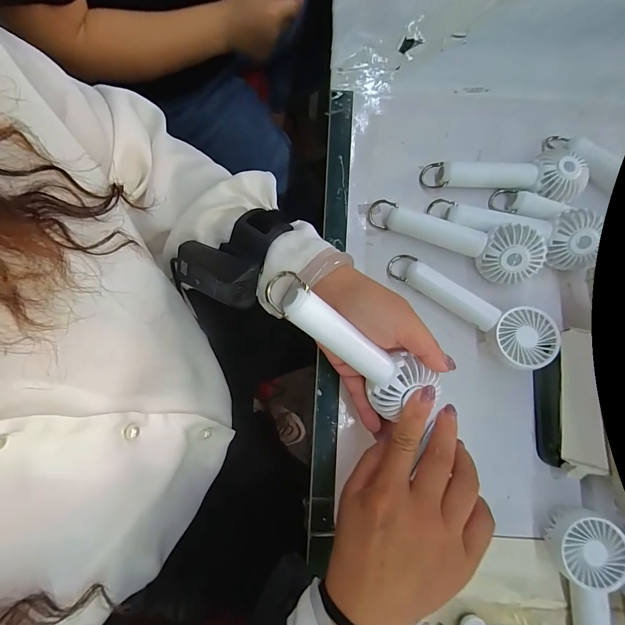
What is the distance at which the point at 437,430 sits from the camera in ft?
0.810

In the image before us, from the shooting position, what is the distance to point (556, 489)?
0.311 meters

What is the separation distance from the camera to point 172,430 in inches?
9.51

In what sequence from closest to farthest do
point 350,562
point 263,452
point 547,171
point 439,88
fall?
point 350,562
point 547,171
point 439,88
point 263,452

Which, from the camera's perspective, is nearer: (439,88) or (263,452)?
(439,88)

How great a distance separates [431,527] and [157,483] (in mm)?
177

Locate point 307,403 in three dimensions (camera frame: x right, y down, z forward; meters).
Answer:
(-0.014, 0.280, 1.033)

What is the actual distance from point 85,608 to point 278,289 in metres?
0.201

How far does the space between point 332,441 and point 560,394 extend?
0.206 meters

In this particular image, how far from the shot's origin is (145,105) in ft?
0.931

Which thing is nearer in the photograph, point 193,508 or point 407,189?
point 193,508

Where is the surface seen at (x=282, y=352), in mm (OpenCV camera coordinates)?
(-48, 65, 543)

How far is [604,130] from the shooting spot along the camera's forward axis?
397 mm

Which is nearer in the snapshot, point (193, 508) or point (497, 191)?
point (193, 508)

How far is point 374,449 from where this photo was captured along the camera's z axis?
0.259m

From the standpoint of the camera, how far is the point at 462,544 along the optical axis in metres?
0.209

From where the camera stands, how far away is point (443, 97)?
1.261 feet

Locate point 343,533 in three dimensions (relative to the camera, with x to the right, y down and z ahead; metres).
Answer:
(0.021, 0.153, 0.233)

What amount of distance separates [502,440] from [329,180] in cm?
31.6

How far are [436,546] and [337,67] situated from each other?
0.464 meters

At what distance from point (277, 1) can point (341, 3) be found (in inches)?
3.13

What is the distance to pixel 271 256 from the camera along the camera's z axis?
0.825 ft

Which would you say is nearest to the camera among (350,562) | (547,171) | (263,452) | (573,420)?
(350,562)
